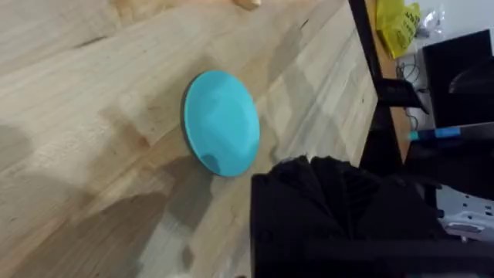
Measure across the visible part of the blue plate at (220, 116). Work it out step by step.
Actual size ≈ 11.3 cm
Edges: (208, 71), (234, 175)
Size in the image = sqrt((234 - 208)^2 + (175 - 71)^2) = 107 px
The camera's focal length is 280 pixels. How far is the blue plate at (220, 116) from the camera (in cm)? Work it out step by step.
Distance from the camera = focal length * actual size / size in the image = 280 * 11.3 / 107 = 29.6 cm
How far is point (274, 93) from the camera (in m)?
0.40
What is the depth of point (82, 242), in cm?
18.6
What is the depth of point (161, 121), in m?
0.25
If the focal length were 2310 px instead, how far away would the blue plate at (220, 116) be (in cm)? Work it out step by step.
Distance from the camera = focal length * actual size / size in the image = 2310 * 11.3 / 107 = 244.0 cm
